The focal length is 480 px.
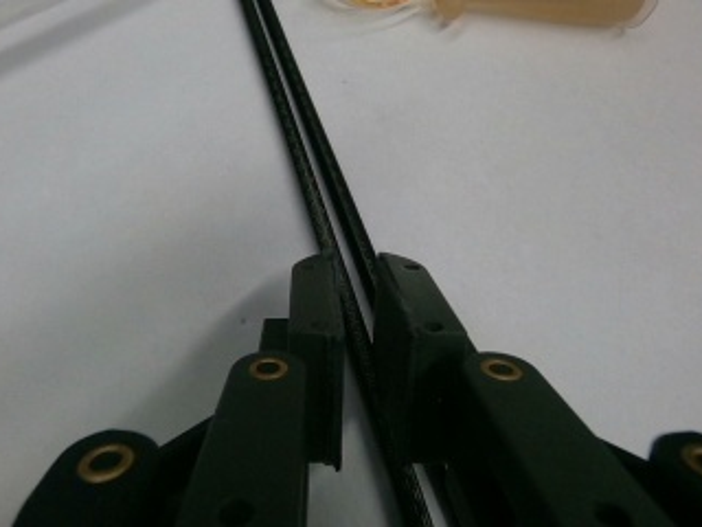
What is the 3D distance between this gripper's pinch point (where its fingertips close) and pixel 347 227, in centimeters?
1.7

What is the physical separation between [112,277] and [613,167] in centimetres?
15.3

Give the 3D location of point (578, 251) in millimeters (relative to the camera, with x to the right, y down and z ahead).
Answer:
(65, -3, 142)

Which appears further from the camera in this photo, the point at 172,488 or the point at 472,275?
the point at 472,275

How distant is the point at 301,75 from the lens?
0.493ft

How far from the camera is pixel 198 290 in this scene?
11.5 centimetres

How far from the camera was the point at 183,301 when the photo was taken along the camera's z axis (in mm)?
113

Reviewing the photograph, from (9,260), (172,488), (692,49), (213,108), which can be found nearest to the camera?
(172,488)

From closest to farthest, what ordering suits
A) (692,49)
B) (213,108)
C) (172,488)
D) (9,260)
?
(172,488) < (9,260) < (213,108) < (692,49)

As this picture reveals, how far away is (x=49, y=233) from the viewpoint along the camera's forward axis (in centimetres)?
11.3

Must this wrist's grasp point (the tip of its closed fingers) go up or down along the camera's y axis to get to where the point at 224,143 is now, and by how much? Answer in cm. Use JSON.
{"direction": "up", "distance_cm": 4.2}

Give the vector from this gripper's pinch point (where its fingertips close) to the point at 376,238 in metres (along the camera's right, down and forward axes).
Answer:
(0.006, -0.014, 0.007)

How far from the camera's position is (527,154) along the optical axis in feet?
0.51

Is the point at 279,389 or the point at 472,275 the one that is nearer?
the point at 279,389

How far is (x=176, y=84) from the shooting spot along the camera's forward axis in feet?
0.46

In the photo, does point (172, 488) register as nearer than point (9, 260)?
Yes

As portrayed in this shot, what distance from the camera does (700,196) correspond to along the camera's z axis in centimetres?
16.0

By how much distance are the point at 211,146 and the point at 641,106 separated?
14.9cm

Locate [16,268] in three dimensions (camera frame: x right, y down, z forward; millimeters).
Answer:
(-81, 1, 108)

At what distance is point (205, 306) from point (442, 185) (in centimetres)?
7.6

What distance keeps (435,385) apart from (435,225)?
0.228ft

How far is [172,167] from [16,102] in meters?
0.05

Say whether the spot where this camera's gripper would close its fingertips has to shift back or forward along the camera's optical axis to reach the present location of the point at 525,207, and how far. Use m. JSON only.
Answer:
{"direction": "forward", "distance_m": 0.031}

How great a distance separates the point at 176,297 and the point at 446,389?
70mm

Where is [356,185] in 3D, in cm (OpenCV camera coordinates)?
(0.1, -2.2, 13.7)

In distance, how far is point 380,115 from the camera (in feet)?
0.49

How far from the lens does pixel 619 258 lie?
0.14 m
